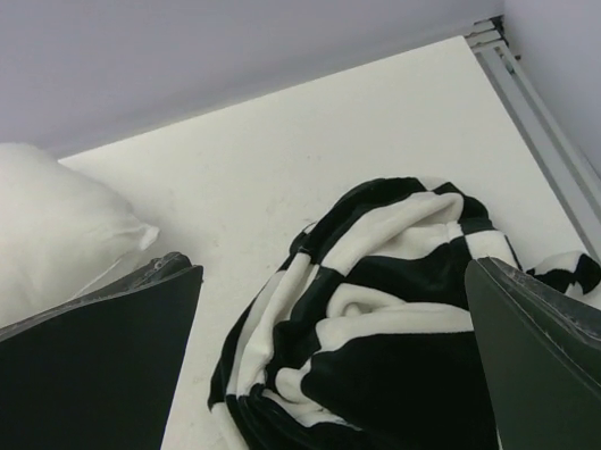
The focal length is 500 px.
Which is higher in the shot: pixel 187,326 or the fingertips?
the fingertips

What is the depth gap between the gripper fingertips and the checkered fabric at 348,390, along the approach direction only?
47 mm

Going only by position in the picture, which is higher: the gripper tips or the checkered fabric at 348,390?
the gripper tips

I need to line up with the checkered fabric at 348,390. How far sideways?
10 mm right

